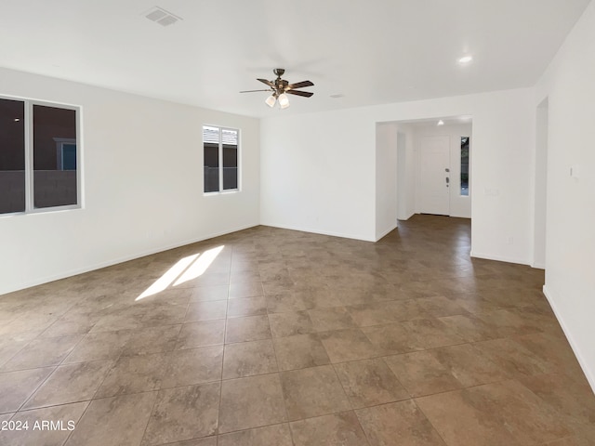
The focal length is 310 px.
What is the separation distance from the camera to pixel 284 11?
248 cm

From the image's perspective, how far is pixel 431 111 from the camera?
5.46m

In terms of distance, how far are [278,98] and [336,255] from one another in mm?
2726

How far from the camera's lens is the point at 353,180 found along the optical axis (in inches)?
257

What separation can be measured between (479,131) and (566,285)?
308 cm

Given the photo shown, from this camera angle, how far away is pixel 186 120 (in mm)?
6062

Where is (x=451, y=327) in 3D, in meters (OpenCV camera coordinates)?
(1.45, 0.99, 2.95)

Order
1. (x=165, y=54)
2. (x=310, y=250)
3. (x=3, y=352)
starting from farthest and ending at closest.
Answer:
(x=310, y=250), (x=165, y=54), (x=3, y=352)

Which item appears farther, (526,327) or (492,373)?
(526,327)

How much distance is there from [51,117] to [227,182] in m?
3.53

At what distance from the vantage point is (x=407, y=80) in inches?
171

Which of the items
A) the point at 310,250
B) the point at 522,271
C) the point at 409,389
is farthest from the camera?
the point at 310,250

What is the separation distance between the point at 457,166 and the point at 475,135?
471 centimetres

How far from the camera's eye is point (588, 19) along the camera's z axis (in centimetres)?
237

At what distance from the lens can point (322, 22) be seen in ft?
8.71

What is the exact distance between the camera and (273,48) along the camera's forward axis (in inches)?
127

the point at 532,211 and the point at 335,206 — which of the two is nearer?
the point at 532,211

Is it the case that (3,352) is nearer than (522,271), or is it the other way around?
(3,352)

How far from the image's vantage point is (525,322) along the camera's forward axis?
9.91 ft

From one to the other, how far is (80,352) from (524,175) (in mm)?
5964

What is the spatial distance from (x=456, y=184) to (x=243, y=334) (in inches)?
343

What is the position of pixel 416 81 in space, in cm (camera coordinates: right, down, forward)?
(167, -198, 437)

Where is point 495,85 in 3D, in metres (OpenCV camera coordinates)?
(2.91, -2.01, 4.59)
